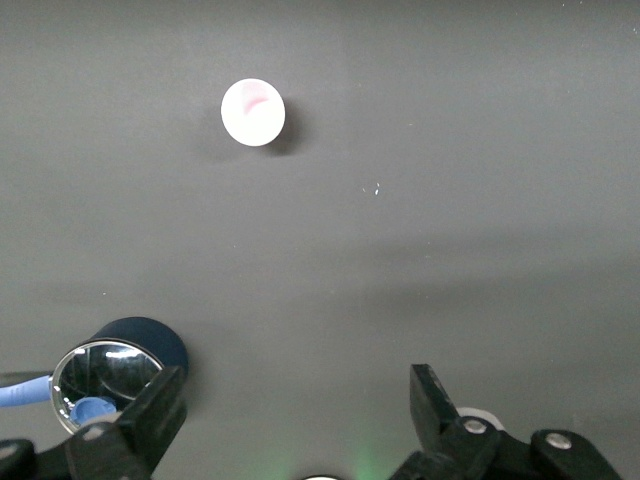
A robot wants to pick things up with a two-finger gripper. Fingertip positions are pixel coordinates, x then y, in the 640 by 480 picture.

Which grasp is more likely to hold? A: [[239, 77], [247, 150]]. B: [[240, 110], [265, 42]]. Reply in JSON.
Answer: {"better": "A", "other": "finger_hits_object"}

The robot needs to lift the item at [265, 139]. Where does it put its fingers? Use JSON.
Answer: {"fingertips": [[242, 146], [272, 81]]}

